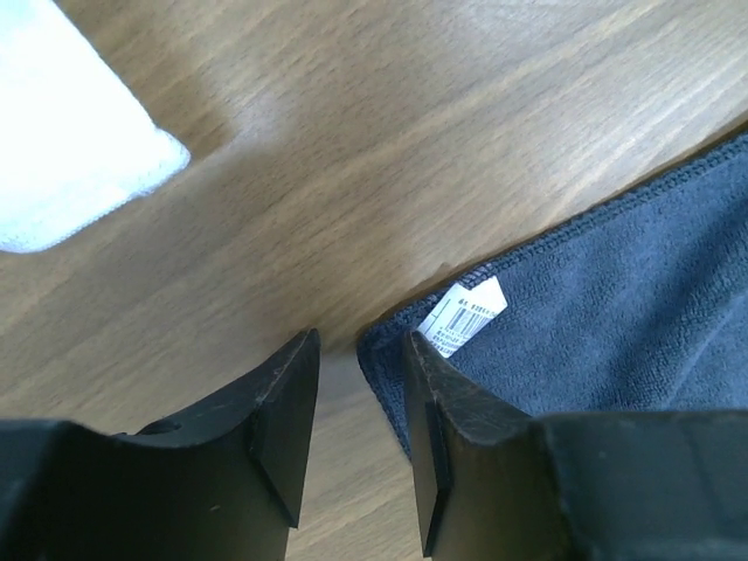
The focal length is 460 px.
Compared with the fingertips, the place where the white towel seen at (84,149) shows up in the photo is higher.
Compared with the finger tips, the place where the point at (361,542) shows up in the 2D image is lower.
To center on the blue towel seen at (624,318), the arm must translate right.
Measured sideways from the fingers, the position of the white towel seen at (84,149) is 2.1 inches to the left.
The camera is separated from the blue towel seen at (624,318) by 6.1 inches.
